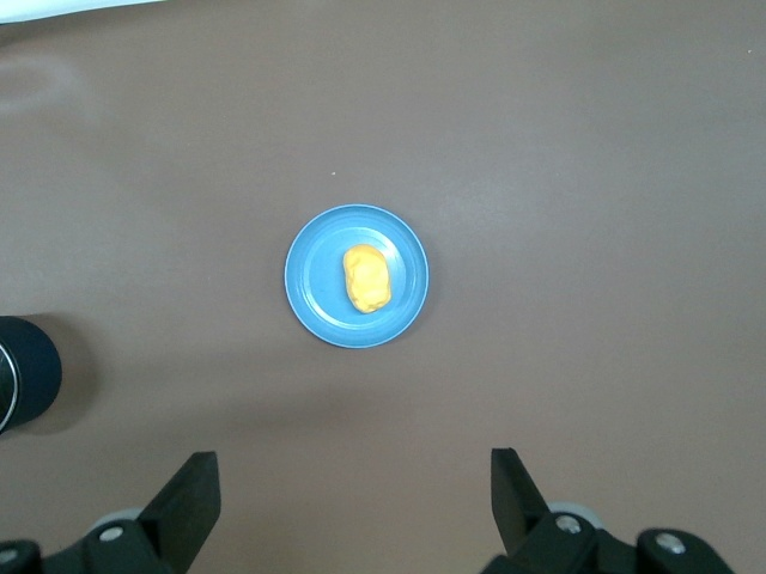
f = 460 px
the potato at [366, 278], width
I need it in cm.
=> Just about 6.0 cm.
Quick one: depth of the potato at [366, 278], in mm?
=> Its depth is about 605 mm.
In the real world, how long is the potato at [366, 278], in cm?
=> Probably 9.1 cm.
